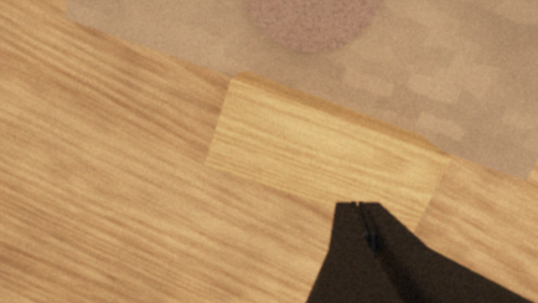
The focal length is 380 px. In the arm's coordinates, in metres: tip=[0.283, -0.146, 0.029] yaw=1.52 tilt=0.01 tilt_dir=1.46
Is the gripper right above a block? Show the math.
Block: at (322, 149)
Where the gripper would land: (332, 148)
Error right in the image ~ -0.006 m
Error up in the image ~ 0.000 m
Image right, in the arm's axes = (cos(yaw), sin(yaw)) = (cos(1.52), sin(1.52)) = (0.051, 0.999)
Image up, in the arm's axes = (-sin(yaw), cos(yaw)) = (-0.999, 0.051)
Move = error right * image right + error up * image up = -0.006 * (0.051, 0.999) + 0.000 * (-0.999, 0.051) = (0.000, -0.006) m
Goal = tip + move = (0.283, -0.146) + (0.000, -0.006) = (0.283, -0.152) m
Length of the move = sqrt(0.000**2 + (-0.006)**2) = 0.006 m
Lined up (within 0.02 m)? 0.006 < 0.02, so yes
